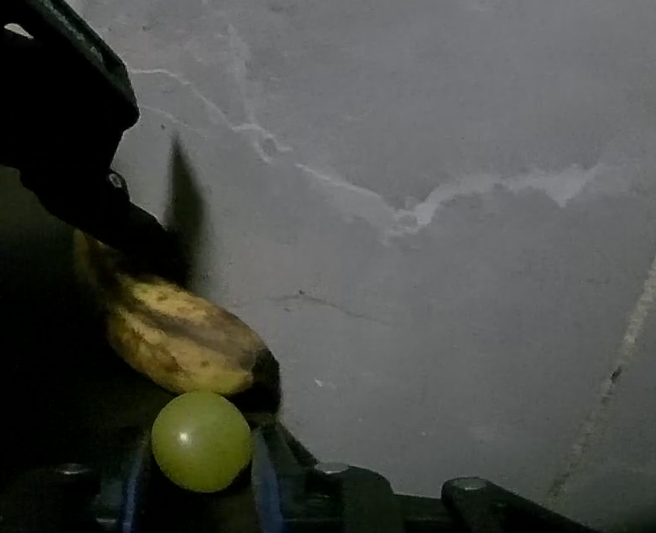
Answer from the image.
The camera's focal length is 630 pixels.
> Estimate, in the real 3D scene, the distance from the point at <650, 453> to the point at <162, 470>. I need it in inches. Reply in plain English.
Straight-line distance, the point at <650, 453> to the point at <162, 470>: 4.9 inches.
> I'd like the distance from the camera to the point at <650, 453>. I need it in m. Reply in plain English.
The distance between the lens and the point at <650, 453> is 0.092 metres.
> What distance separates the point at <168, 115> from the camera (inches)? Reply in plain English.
From the lens, the point at <168, 115> is about 6.8 inches away.
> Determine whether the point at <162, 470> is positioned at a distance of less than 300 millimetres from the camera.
Yes
